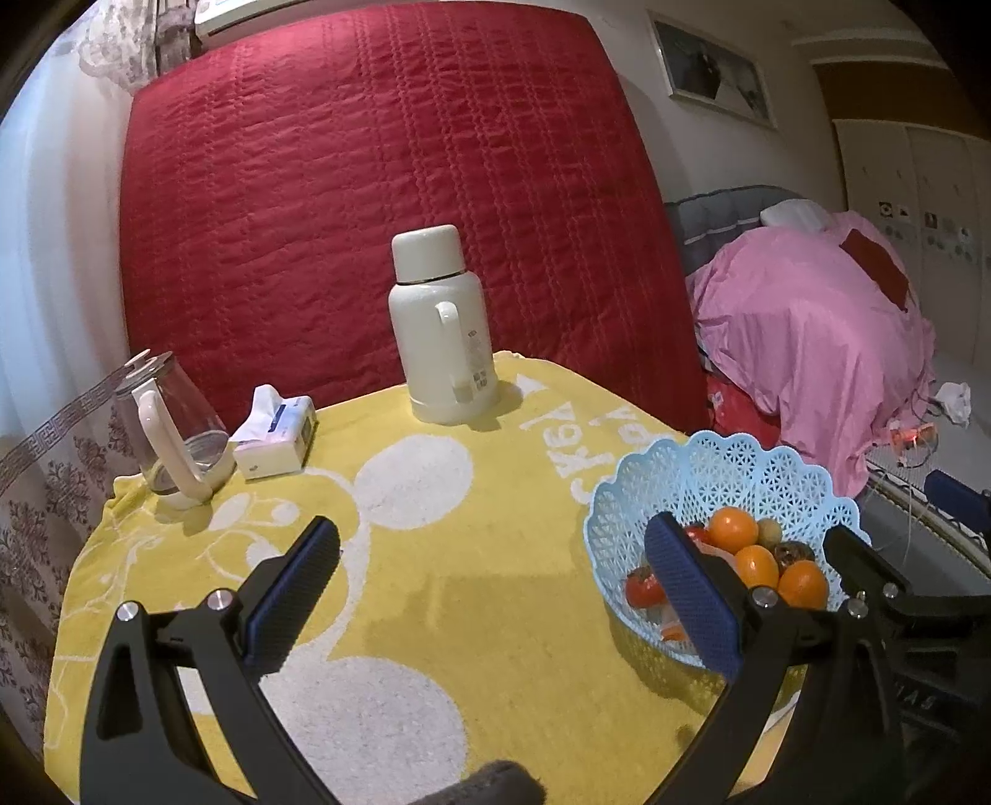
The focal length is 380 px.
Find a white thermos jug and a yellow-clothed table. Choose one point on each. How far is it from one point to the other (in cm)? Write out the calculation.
White thermos jug: pixel (443, 327), depth ~ 41.4 cm
Yellow-clothed table: pixel (433, 588), depth ~ 27.2 cm
Offset in the image plane ~ 23.0 cm
Depth offset = 41.4 - 27.2 = 14.2 cm
Distance = sqrt(offset in the image plane**2 + depth offset**2) = sqrt(23.0**2 + 14.2**2) = 27.0 cm
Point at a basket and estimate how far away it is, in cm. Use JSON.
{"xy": [731, 470], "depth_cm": 28.5}
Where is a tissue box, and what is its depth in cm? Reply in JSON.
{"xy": [278, 431], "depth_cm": 43.9}
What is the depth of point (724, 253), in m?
1.267
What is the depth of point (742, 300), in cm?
107.7
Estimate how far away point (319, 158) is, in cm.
80.4
